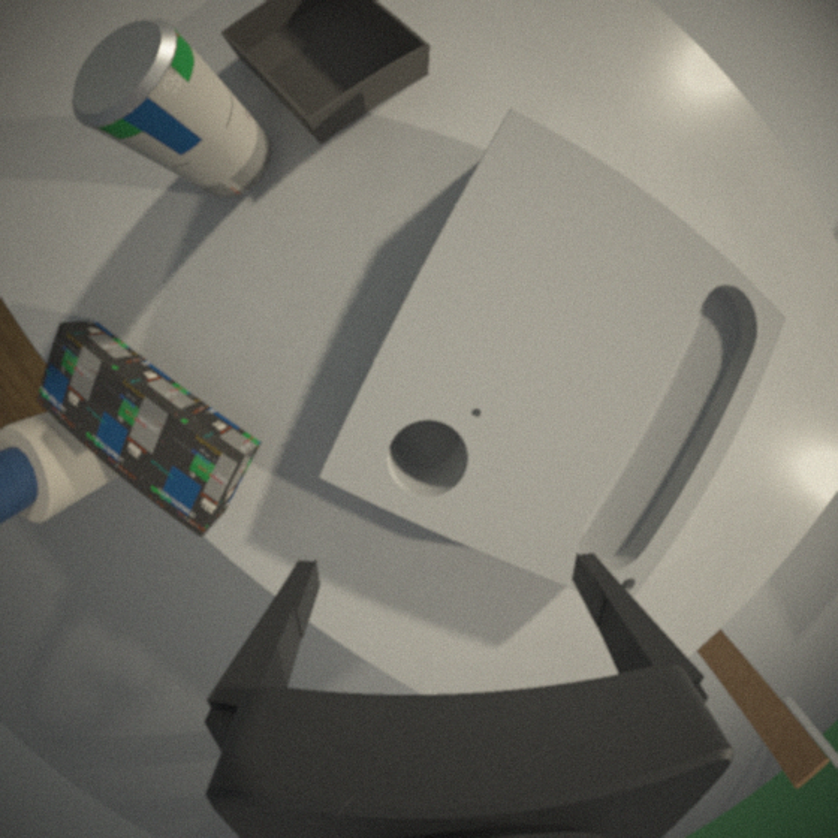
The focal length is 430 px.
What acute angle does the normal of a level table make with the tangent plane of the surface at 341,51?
around 90 deg

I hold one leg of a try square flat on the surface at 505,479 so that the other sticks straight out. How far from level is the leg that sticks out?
around 90 deg

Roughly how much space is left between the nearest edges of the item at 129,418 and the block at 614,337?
around 0.05 metres

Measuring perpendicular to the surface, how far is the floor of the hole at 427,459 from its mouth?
around 0.04 metres

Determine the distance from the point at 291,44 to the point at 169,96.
around 0.16 metres

